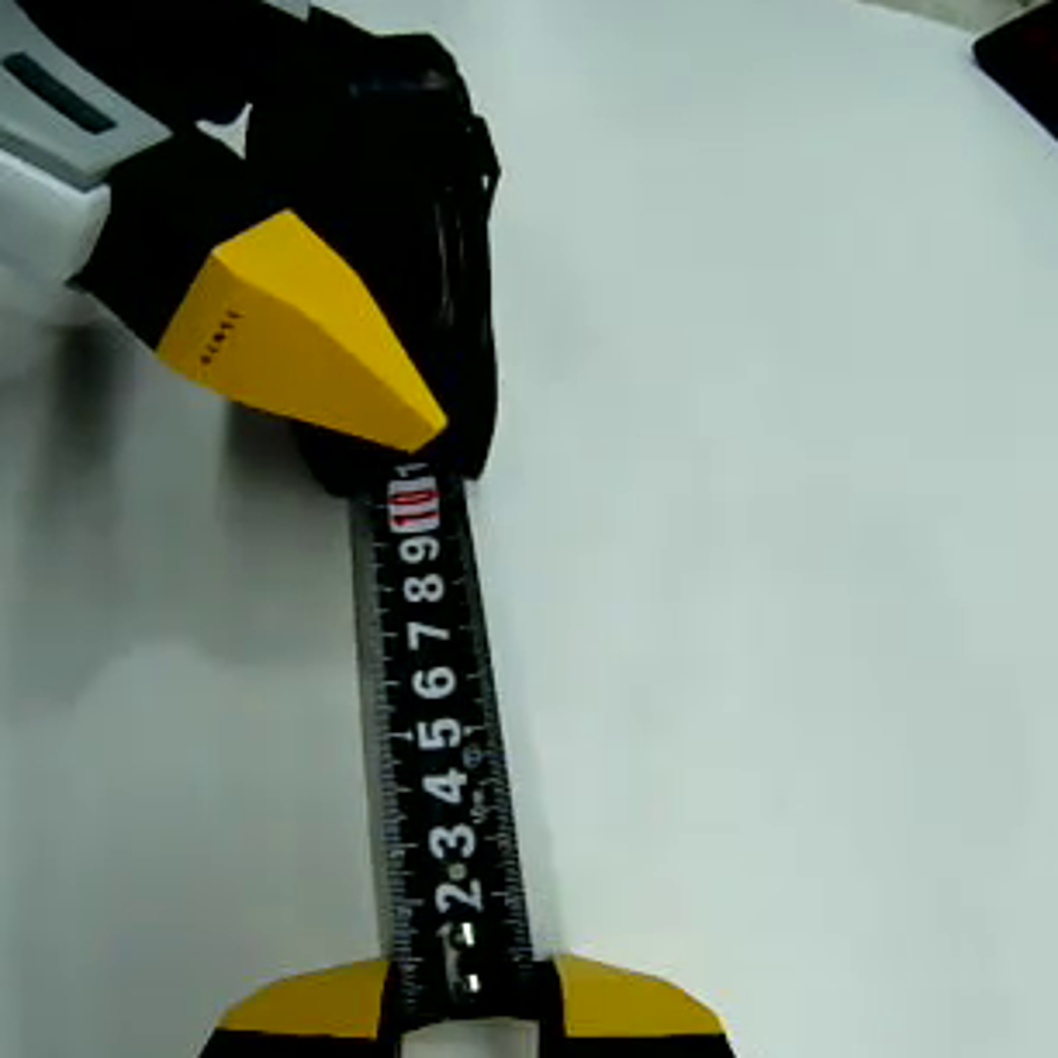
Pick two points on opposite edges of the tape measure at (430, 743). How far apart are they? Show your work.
True span ~ 2.2 cm
Edge pixels: (368, 751), (498, 735)
Apparent span = sqrt((498 - 368)**2 + (751 - 735)**2) = 131 px
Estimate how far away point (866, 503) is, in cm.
16.6
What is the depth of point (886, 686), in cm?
14.8
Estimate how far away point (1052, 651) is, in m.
0.147
